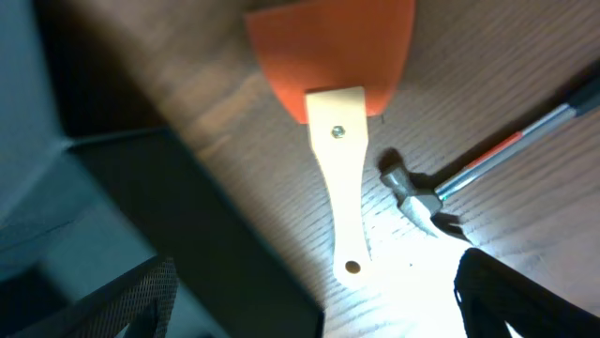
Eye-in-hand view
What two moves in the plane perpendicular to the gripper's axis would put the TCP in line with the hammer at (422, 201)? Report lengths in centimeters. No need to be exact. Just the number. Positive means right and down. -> (8, 3)
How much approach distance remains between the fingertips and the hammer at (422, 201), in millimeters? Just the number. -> 95
